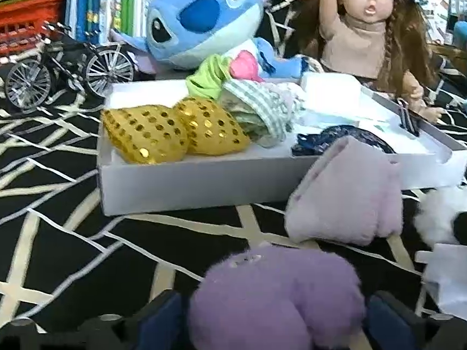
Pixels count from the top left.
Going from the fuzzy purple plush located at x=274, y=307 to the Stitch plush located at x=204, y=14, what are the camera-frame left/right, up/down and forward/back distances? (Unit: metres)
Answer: 0.081m to the left, then 0.241m up, then 0.289m forward
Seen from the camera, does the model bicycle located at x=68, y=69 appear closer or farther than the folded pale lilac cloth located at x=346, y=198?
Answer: farther
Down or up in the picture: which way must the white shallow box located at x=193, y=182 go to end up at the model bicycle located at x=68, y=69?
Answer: up
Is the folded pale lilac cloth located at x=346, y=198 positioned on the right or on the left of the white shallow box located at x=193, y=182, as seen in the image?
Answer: right
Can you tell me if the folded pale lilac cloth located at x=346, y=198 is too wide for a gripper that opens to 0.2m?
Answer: no
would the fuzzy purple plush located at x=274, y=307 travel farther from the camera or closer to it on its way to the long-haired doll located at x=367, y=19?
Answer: farther
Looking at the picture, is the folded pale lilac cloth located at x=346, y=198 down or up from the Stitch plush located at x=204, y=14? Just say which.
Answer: down
